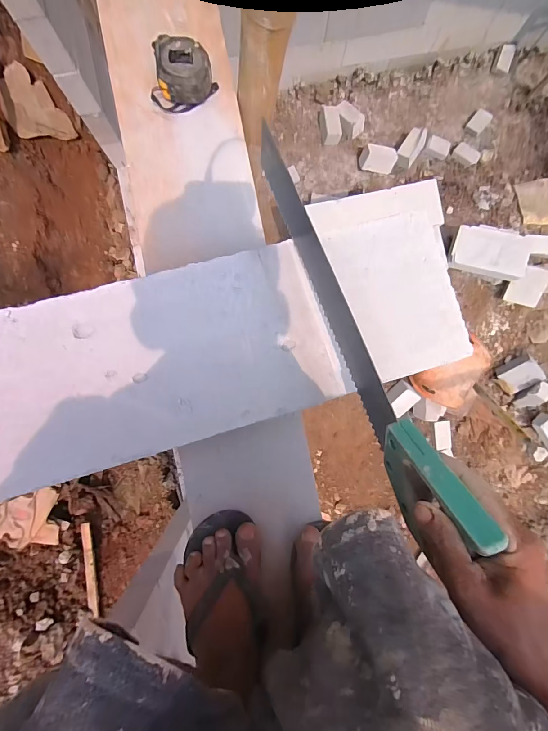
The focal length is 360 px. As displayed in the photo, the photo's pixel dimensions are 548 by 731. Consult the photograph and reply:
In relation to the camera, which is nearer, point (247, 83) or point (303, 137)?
point (247, 83)

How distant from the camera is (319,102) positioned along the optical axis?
6.827 feet

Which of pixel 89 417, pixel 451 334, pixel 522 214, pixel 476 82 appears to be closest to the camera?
pixel 89 417

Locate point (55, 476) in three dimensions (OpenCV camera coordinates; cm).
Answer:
(-23.7, 12.0, 38.9)

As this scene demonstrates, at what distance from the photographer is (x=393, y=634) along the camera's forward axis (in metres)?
0.152

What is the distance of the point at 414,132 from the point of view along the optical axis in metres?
1.978

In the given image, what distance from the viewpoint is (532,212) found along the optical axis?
174.7 centimetres

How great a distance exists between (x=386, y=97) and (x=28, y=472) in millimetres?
2531

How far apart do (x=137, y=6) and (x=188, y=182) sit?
0.271 meters

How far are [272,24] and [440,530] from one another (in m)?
0.549

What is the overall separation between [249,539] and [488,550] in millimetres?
308

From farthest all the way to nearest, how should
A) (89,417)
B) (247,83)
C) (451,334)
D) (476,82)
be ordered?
(476,82) → (247,83) → (451,334) → (89,417)

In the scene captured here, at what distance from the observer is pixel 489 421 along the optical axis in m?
2.043

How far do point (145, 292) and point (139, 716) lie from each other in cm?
36.1

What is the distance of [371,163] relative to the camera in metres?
2.005

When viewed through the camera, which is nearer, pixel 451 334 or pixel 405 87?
pixel 451 334

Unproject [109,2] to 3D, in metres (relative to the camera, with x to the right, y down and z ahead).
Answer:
(-0.239, -0.526, 0.521)

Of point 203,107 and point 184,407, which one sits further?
point 203,107

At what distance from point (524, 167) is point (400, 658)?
8.541 feet

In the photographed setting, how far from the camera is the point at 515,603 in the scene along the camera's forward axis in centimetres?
22.7

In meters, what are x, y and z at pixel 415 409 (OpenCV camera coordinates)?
(0.776, 0.241, 1.969)

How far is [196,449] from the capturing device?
48.5 cm

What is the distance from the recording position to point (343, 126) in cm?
202.8
